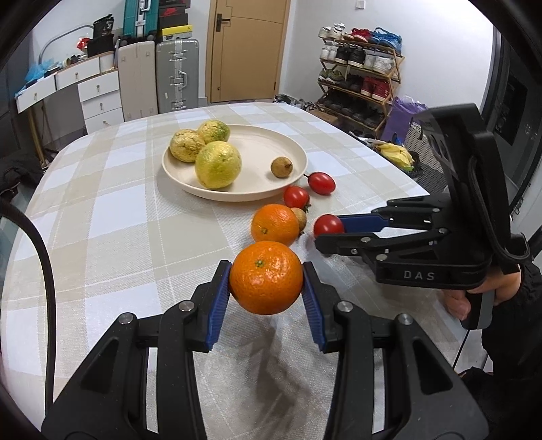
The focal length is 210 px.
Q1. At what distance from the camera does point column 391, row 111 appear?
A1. 1.34 m

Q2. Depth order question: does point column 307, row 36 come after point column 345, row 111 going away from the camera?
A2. yes

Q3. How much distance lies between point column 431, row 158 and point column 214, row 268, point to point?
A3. 1.31 m

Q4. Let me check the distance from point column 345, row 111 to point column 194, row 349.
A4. 2.13 m

